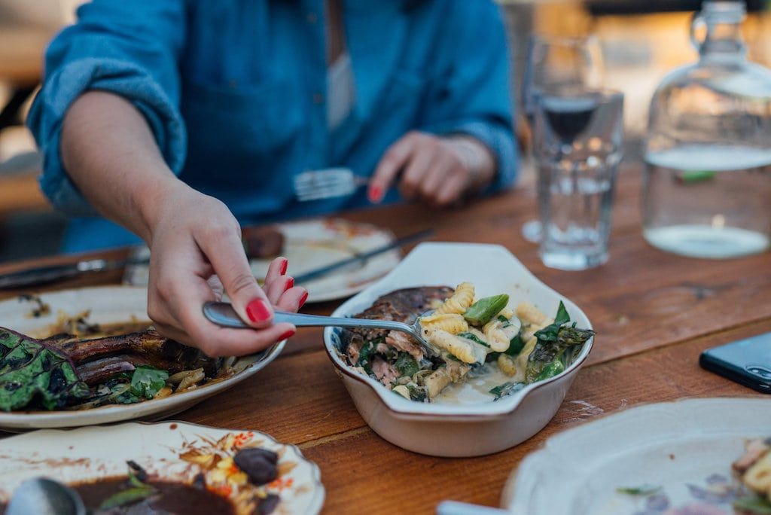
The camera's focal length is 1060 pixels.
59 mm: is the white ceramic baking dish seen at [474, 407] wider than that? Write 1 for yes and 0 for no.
1
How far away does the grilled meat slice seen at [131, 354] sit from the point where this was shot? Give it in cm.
Its depth is about 66.0 cm.
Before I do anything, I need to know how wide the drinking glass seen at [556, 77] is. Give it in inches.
I'd put it at 3.1 in.
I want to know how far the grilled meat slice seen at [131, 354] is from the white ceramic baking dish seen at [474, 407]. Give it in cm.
About 22.6 cm apart.
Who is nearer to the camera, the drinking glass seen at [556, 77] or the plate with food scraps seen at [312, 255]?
Closer: the plate with food scraps
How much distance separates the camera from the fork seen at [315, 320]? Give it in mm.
Its depth is about 628 mm.
